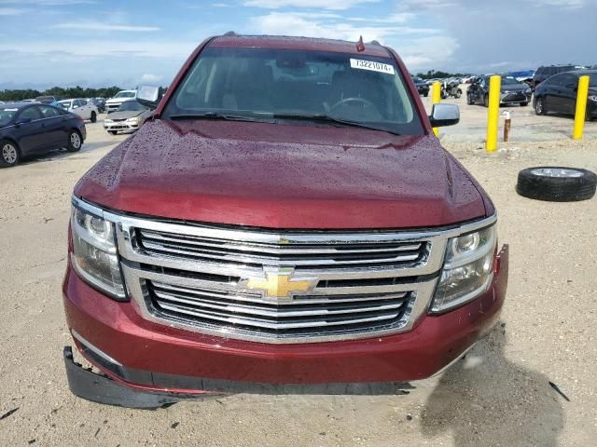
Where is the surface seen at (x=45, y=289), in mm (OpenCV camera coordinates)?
(-2054, 533, 4254)

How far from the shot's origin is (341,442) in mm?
2461

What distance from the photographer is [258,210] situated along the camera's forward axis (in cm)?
188

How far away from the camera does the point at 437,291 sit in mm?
2066

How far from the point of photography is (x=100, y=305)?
2.07 metres

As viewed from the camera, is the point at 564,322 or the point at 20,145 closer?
the point at 564,322

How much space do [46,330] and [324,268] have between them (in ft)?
8.09

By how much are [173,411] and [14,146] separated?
1188 cm

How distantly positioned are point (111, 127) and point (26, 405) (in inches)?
722

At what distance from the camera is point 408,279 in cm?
203

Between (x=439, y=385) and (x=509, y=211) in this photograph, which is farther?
(x=509, y=211)

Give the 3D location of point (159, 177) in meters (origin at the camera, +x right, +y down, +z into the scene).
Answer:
(-0.56, -0.19, 2.10)

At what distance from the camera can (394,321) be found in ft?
6.77

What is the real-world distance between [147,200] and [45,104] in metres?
14.1

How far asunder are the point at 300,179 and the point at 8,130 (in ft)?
41.1

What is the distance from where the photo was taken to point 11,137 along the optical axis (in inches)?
487

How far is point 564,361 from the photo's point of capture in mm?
3100

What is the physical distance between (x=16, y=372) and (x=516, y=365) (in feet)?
9.57

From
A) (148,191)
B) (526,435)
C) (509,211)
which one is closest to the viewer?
(148,191)

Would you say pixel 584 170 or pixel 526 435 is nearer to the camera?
pixel 526 435

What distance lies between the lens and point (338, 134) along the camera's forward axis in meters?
2.86

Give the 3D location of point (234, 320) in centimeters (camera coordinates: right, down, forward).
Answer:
(-24, 37, 199)

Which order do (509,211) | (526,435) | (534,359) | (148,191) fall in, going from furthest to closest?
1. (509,211)
2. (534,359)
3. (526,435)
4. (148,191)
